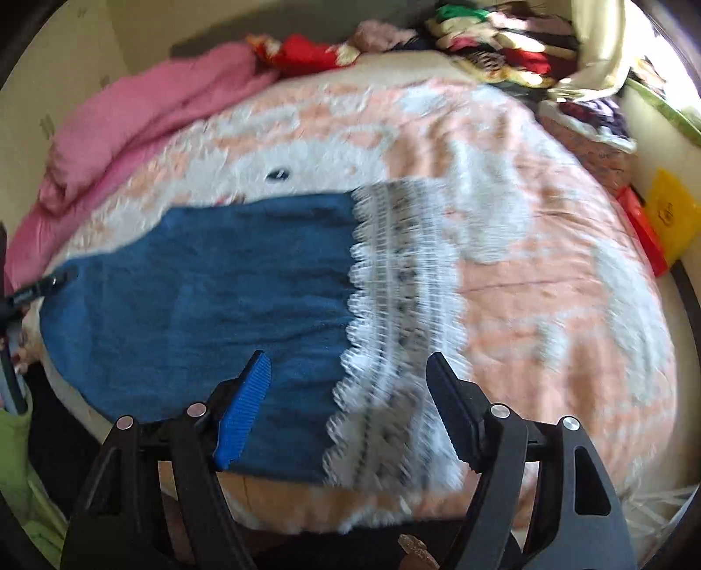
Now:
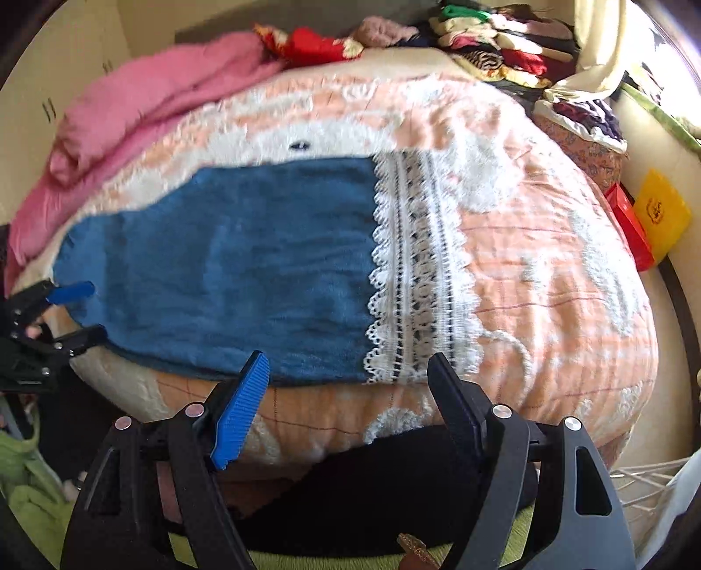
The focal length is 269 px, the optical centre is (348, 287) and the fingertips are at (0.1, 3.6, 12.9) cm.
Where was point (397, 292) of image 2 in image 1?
[372, 383]
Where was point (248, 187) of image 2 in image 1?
[213, 235]
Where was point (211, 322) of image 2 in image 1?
[171, 397]
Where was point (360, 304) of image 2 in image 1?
[326, 394]
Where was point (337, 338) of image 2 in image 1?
[296, 429]
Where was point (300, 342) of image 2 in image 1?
[260, 429]
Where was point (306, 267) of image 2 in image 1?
[270, 345]
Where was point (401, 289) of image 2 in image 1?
[378, 381]
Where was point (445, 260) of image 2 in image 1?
[436, 345]
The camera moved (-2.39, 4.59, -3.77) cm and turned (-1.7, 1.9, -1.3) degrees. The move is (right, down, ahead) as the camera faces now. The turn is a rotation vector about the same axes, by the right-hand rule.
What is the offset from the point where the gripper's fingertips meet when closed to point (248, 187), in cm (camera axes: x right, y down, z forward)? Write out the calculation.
Match in image 1: (213, 235)
Lens distortion: large, but it has little effect on this depth
Without the rotation = (213, 235) rotated by (1.7, -1.9, 1.3) degrees = (202, 222)
Shift in x = 202 - 248 = -46 px
Pixels from centre = 202 - 348 = -146 px
Depth = (focal length * move right - pixels from centre * move ahead) / shift = (269 * (-2.39) - (-146) * (-3.77)) / (-46) = (-642.91 - 550.42) / (-46) = -1193.33 / (-46) = 25.9 cm
Right of the camera: about -10.7 cm
Down from the camera: about -10.7 cm
Offset = (right, down, depth) - fingertips = (-10.7, -10.7, 25.9) - (0.1, 3.6, 12.9) = (-10.8, -14.3, 13.0) cm
If I closed now, would that point be between the fingertips? no
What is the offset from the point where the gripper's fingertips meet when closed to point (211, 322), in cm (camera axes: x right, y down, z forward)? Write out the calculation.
Match in image 1: (171, 397)
Lens distortion: too large to triangulate
Depth: about 18.5 cm
Right of the camera: about -10.4 cm
Down from the camera: about 2.7 cm
Offset = (right, down, depth) - fingertips = (-10.4, 2.7, 18.5) - (0.1, 3.6, 12.9) = (-10.5, -0.9, 5.6) cm
If I closed now, would that point be between the fingertips? no
